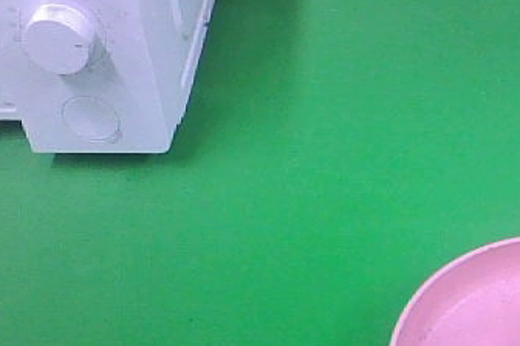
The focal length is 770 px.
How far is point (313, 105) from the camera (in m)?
0.588
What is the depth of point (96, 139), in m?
0.508
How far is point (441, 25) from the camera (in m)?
0.667
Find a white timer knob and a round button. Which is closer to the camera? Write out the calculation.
White timer knob: at (59, 33), depth: about 43.4 cm
Round button: at (90, 116), depth: about 49.3 cm
Compare the depths: 43.4 < 49.3
Closer to the camera: white timer knob
